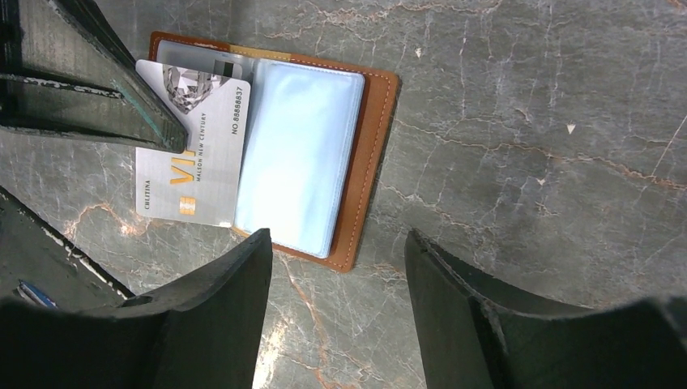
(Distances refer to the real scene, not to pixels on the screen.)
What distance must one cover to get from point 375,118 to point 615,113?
97mm

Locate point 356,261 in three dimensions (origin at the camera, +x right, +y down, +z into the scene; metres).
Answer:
(0.008, 0.035, 0.186)

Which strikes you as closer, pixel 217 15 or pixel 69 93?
pixel 69 93

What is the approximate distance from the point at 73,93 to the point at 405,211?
16.4 cm

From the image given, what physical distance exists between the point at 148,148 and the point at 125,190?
9.5 cm

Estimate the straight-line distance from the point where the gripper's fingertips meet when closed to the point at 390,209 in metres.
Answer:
0.038

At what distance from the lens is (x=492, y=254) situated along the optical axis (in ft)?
0.522

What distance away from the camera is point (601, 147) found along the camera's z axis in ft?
0.454

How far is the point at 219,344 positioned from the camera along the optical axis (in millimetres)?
84

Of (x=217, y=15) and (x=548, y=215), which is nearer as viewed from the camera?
(x=548, y=215)

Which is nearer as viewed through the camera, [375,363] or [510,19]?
[510,19]

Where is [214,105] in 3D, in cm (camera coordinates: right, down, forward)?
(-6.6, -4.6, 18.0)

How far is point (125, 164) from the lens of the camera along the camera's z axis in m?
0.247

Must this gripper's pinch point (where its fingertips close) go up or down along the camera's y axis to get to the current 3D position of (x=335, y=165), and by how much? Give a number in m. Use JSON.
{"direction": "up", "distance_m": 0.031}

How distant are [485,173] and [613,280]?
0.218 ft

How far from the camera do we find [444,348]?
0.092 meters

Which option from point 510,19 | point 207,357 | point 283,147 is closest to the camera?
point 207,357

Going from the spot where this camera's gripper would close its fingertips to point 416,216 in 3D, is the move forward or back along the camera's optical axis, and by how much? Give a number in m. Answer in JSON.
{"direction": "forward", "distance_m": 0.021}

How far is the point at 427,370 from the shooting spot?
112 mm

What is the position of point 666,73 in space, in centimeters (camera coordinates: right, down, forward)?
(12.0, -4.5, 12.8)

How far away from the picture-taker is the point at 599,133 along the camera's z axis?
0.453 feet

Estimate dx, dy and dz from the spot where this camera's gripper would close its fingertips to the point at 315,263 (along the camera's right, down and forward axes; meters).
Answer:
(-0.013, 0.021, 0.046)

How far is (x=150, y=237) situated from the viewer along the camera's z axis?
0.807ft

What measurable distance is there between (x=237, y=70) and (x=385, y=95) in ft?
0.283

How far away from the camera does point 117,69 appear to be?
158 mm

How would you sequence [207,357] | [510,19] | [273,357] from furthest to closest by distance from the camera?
1. [273,357]
2. [510,19]
3. [207,357]

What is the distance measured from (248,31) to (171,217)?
0.114m
